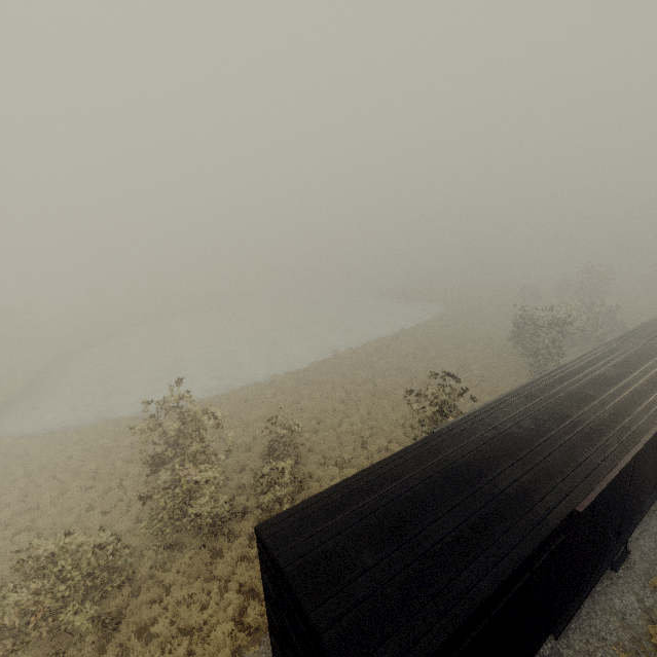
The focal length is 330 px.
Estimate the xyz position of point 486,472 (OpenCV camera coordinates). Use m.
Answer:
(3.59, 3.26, 7.45)

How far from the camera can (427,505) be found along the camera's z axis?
21.7 ft

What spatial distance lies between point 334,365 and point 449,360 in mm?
10173

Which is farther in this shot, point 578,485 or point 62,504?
point 62,504

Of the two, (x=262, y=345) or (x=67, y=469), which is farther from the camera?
(x=262, y=345)

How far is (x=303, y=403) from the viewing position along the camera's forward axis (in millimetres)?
22081

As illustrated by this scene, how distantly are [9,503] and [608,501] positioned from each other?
23142 mm

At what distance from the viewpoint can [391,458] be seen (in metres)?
8.44

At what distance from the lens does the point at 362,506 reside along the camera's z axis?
6.76 metres

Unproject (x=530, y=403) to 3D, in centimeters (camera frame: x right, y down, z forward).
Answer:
(636, 237, 1039)

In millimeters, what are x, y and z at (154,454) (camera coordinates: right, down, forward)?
(-6671, 4863, 12612)

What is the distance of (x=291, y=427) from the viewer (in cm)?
1489

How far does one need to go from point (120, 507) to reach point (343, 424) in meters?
11.2

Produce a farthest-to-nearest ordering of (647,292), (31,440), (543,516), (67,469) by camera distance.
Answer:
(647,292), (31,440), (67,469), (543,516)

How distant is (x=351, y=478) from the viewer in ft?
25.6

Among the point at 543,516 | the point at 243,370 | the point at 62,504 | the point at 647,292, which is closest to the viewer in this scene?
the point at 543,516

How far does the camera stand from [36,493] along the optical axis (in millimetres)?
15354

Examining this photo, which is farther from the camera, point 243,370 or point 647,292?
point 647,292
